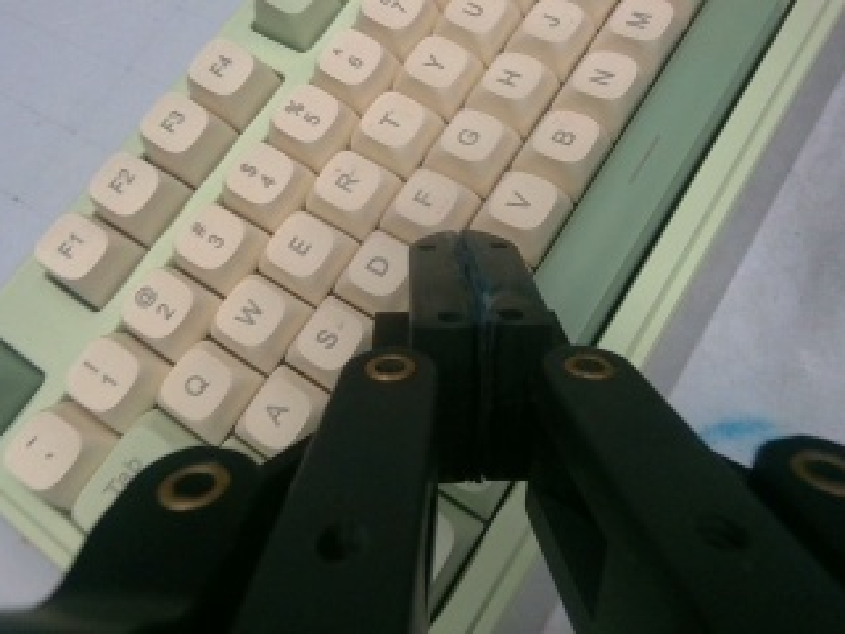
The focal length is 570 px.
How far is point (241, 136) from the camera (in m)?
0.145
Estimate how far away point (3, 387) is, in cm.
12.6
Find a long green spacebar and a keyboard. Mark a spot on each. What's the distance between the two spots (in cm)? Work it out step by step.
Long green spacebar: at (600, 246), depth ≈ 12.0 cm
Keyboard: at (558, 125), depth ≈ 13.0 cm
Difference in the image plane ≈ 3.0 cm
Depth difference = 13.0 − 12.0 = 1.0 cm
Total distance = √(difference in the image plane² + depth difference²) = √(3.0² + 1.0²) = 3.2 cm
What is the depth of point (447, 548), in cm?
10.4
